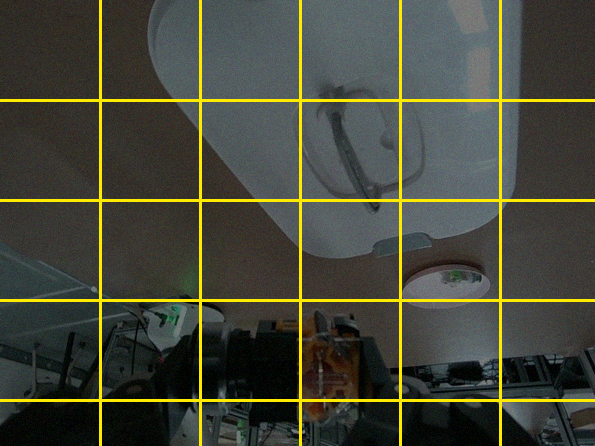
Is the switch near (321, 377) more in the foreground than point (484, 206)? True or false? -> true
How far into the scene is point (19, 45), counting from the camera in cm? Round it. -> 39 centimeters
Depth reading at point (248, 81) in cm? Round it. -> 25 centimeters
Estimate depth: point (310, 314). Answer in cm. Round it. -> 15 centimeters
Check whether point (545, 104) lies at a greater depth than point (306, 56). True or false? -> true
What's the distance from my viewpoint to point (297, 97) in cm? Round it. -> 26 centimeters
